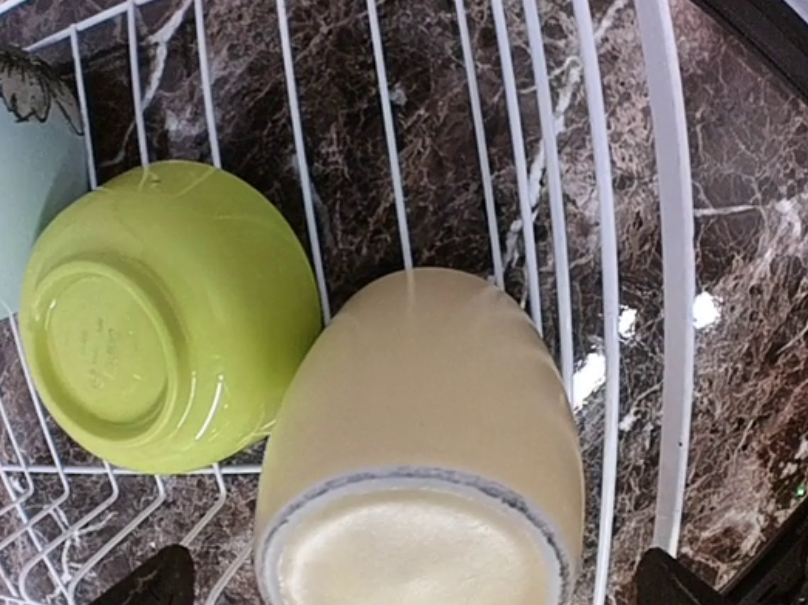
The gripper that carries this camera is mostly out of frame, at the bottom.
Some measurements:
1. Where does the pale mint bowl at (10, 153) sit laterally compared with the fingertips? No need to be exact.
137mm to the left
2. Work out where to send the fingers, relative to themselves, to reach the lime-green bowl at (170, 304). No need to be exact.
65mm to the left, 33mm up and 58mm forward
3. How much further along its pointing direction must the tool tip go to reach the level of the pale mint bowl at (10, 153)? No need to be exact.
85mm
4. Would you say the end effector should go up or down, in its camera view, to point directly at the pale mint bowl at (10, 153)?
up
